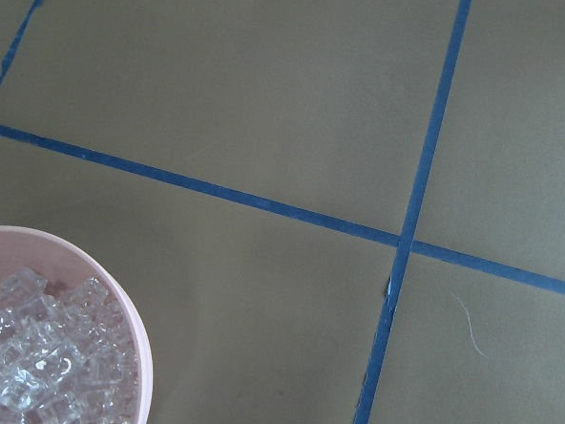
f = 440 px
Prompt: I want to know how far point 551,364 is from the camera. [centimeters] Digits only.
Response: 32.8

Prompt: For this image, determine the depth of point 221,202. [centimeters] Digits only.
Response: 37.5

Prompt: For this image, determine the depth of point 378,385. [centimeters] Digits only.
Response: 33.1

